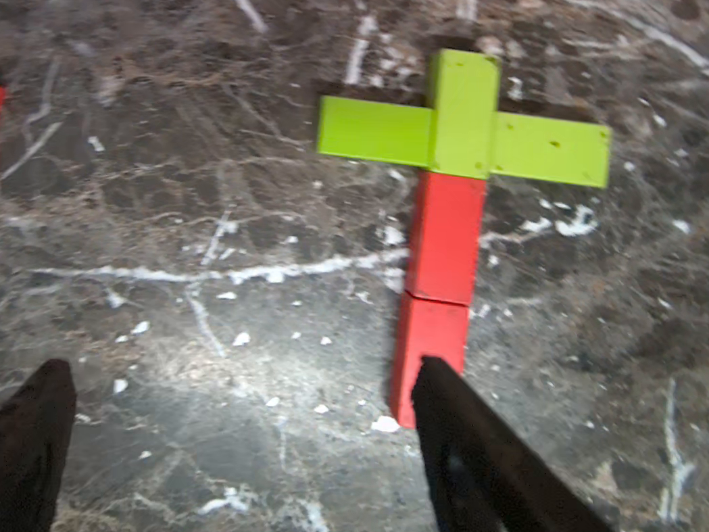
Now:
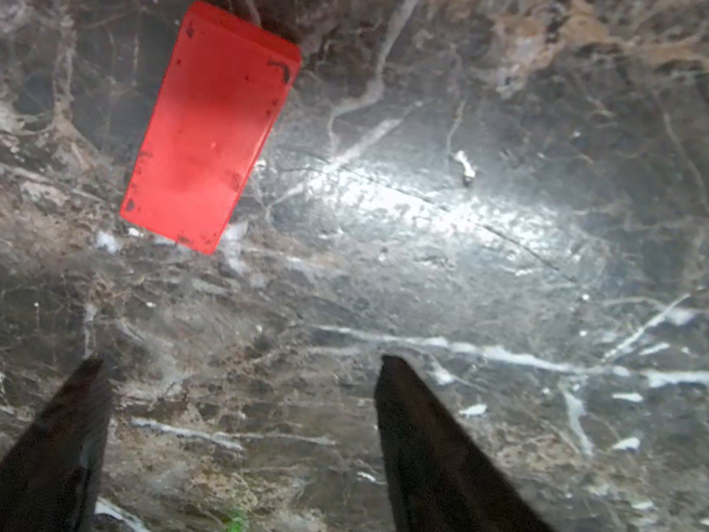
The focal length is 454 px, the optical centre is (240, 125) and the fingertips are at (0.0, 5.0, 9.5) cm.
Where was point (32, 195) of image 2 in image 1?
out of view
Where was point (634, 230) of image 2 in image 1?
[188, 173]
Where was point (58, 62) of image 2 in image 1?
out of view
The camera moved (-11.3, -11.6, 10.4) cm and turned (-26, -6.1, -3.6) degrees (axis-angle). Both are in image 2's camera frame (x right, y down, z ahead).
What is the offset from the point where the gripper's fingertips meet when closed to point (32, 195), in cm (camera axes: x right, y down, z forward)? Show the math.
In image 1: out of view, so can't triangulate
Depth by eye ≈ 15.0 cm
Right of the camera = (x - centre x) · depth / focal length = (32 - 240) · 15.0 / 454 = -6.9 cm
Down from the camera = (y - centre y) · depth / focal length = (195 - 125) · 15.0 / 454 = 2.3 cm
From the fingertips = (right, down, depth) - fingertips = (-6.9, 2.3, 15.0) - (0.0, 5.0, 9.5) = (-6.9, -2.7, 5.5) cm
If I closed now, would that point be between the fingertips? no
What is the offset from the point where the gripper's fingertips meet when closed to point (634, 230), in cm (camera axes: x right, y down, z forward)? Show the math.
In image 1: (188, 173)
Lens distortion: small
Without the rotation = (188, 173) rotated by (26, 6.1, 3.6) degrees = (240, -42)
Disparity in x = 240 - 634 = -394 px
Pixels from centre = 240 - 240 = 0 px
Depth = (focal length · move right - pixels from centre · move ahead) / disparity = (454 · (-11.3) - 0 · 10.4) / (-394) = (-5130.2 - 0) / (-394) = -5130.2 / (-394) = 13.0 cm
Right of the camera ≈ 11.3 cm
Down from the camera ≈ 2.8 cm
From the fingertips = (right, down, depth) - fingertips = (11.3, 2.8, 13.0) - (0.0, 5.0, 9.5) = (11.3, -2.2, 3.5) cm
If I closed now, would that point be between the fingertips? no
